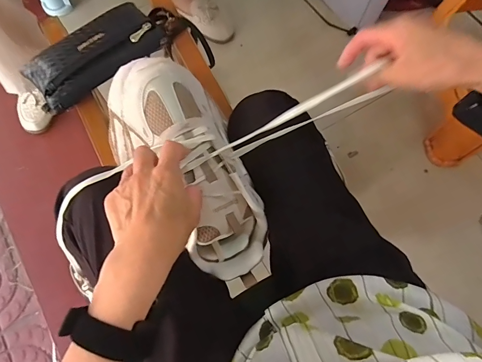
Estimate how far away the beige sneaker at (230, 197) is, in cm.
43.4
